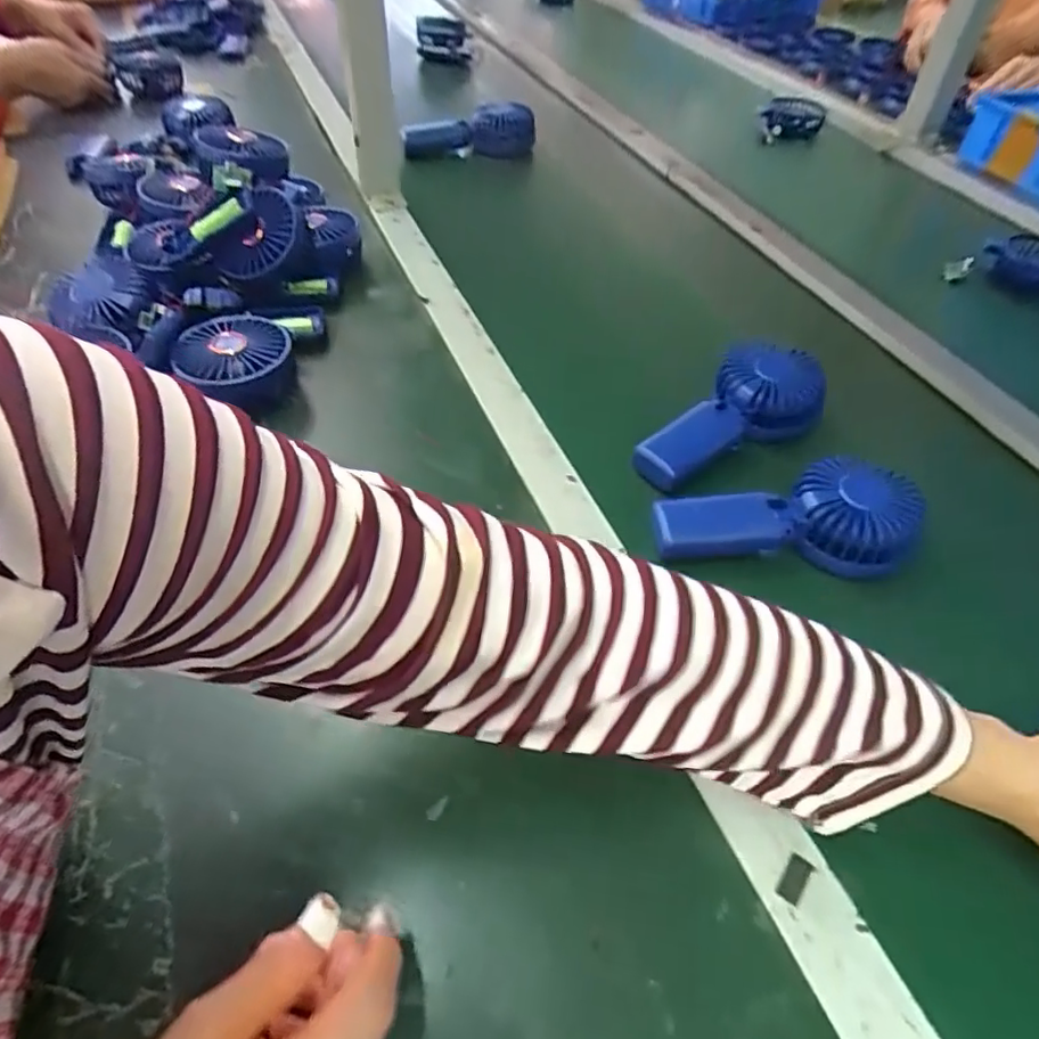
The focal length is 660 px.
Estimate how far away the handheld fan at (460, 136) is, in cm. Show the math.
Endpoints: (401, 131), (535, 129)
True size ≈ 18.5 cm
Size in pixels = √((535 - 401)² + (131 - 129)²) = 134 px
Depth = focal length × true size / size in pixels = 660 × 18.5 / 134 = 91.1 cm
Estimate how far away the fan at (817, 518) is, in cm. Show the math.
Endpoints: (655, 501), (922, 527)
True size ≈ 19.4 cm
Size in pixels = √((922 - 655)² + (527 - 501)²) = 268 px
Depth = focal length × true size / size in pixels = 660 × 19.4 / 268 = 47.8 cm
